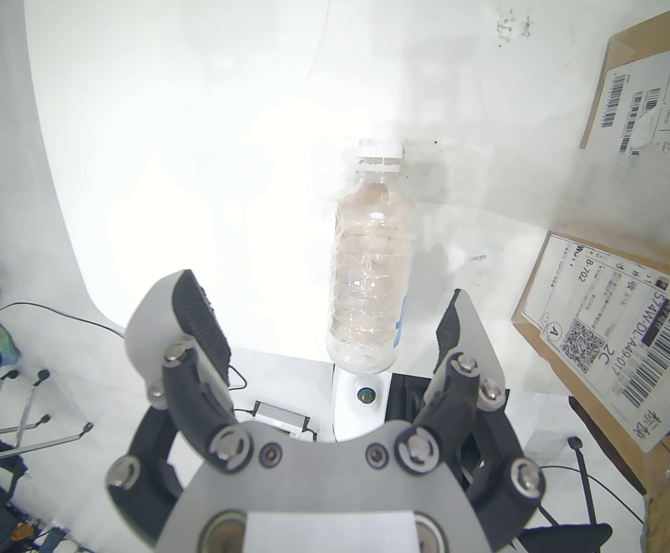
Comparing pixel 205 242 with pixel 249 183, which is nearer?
pixel 249 183

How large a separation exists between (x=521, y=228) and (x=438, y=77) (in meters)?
0.136

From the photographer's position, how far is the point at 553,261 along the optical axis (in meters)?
0.200

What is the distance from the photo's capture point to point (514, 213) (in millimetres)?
200

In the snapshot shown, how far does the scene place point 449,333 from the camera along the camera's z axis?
0.107 metres

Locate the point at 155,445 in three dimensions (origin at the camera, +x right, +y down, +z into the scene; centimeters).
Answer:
(-5.1, 5.0, 7.1)

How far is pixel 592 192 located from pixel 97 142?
435 millimetres

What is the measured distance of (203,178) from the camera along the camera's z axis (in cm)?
22.2

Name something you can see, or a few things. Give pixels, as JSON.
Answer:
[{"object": "clear plastic water bottle", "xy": [371, 267]}]

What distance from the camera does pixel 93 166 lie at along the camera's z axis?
0.229 metres

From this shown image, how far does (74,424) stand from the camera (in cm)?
158.8

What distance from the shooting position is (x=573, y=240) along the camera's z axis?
180mm

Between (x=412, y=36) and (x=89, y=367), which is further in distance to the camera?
(x=89, y=367)

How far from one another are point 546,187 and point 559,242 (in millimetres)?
46

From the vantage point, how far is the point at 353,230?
177 mm

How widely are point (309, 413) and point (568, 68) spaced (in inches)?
52.98

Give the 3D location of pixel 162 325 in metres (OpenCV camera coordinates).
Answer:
(-0.058, 0.017, 0.088)

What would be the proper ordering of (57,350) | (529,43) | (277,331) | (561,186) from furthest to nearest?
1. (57,350)
2. (277,331)
3. (561,186)
4. (529,43)
